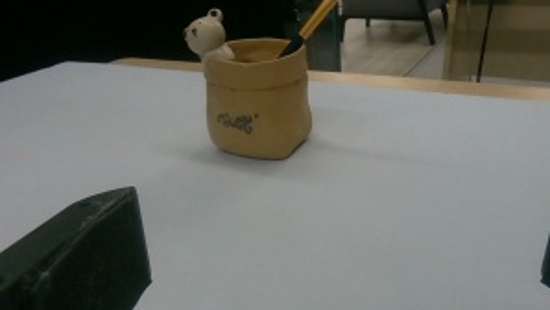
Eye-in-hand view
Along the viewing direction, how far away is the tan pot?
29.3 centimetres
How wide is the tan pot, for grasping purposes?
7.7 centimetres
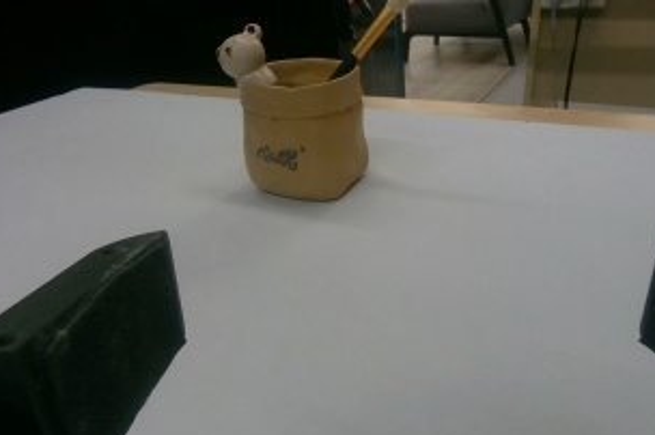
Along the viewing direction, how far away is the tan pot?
28.9 centimetres
